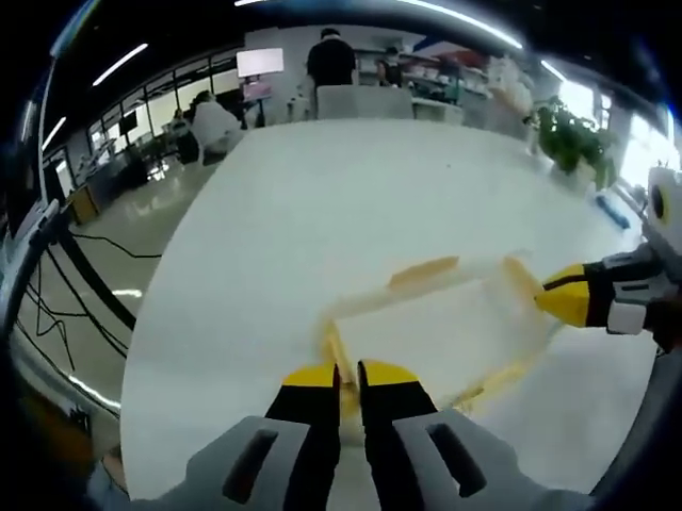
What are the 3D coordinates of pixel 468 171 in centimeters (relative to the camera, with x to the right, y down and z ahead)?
(25.3, -18.0, 40.3)

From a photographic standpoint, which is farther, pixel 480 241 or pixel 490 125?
pixel 490 125

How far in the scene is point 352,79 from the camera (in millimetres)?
1649

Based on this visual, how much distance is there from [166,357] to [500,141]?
1.244m

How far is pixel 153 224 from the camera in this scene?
1.716m

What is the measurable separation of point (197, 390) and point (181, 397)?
0.062 feet

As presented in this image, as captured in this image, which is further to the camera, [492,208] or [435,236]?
[492,208]

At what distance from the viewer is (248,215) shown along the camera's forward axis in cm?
29.1

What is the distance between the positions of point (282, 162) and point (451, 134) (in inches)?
25.11

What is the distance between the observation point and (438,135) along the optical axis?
2.132 ft

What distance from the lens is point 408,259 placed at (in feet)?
0.727

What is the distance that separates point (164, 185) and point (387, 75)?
386.0 centimetres

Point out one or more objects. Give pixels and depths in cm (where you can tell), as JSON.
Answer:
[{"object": "white tabletop", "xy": [352, 203], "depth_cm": 29.9}, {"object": "plant", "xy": [569, 135]}, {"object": "clear container", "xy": [432, 326]}]

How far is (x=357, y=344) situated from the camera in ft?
0.517

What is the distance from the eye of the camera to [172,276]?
8.32 inches

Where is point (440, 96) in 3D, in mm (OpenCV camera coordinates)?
(1702, -2952, 3114)

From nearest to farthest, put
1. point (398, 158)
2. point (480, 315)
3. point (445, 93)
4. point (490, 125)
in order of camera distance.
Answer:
point (480, 315) < point (398, 158) < point (490, 125) < point (445, 93)

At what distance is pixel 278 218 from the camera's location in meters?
0.279
